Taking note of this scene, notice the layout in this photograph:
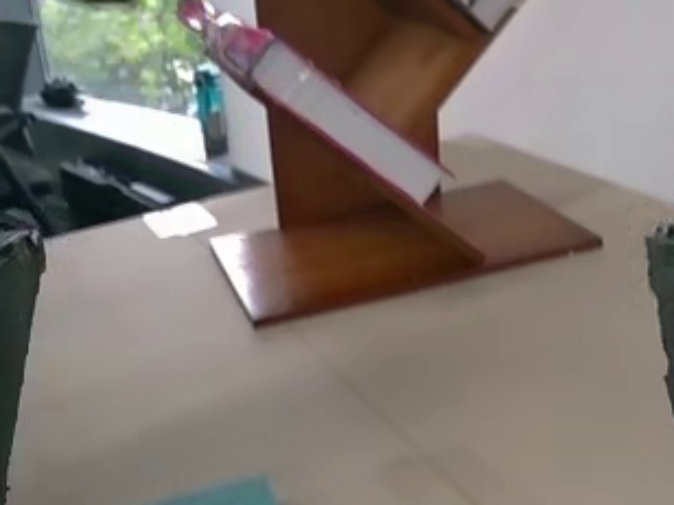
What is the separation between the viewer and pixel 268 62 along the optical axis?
0.482 m

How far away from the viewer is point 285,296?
24.84 inches

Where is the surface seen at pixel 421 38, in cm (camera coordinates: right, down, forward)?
(6.3, -16.3, 64.9)

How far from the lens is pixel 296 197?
74.0 cm

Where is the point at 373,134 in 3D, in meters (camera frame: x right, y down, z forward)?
(0.021, -0.071, 0.516)

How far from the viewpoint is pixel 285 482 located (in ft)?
1.489

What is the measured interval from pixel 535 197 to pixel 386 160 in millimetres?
272

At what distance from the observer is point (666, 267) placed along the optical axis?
103 millimetres

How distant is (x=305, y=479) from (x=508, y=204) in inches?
14.77

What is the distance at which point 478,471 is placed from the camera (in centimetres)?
44.7

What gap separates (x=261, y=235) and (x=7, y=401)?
0.648 meters

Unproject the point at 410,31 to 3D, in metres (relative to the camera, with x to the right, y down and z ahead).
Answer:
(0.056, -0.173, 0.665)

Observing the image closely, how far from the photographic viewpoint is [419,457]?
1.513ft

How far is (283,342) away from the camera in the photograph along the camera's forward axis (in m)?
0.588

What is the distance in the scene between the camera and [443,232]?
2.121 feet
